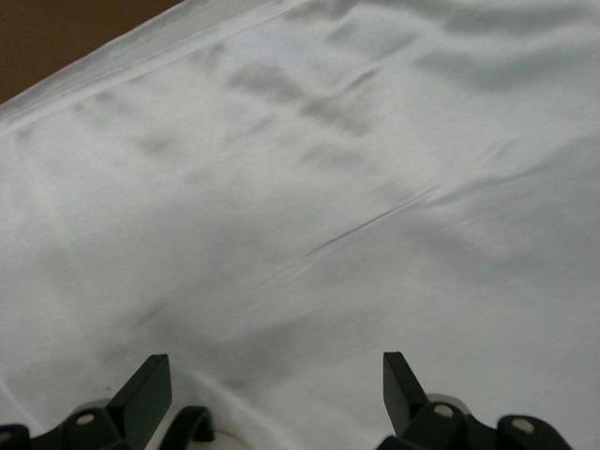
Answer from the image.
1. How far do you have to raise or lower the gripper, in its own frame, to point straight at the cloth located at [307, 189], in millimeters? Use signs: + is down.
-75
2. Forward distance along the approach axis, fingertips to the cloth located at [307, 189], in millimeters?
74
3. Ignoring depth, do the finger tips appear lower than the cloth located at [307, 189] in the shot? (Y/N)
Y
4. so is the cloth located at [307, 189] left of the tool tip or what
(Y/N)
N
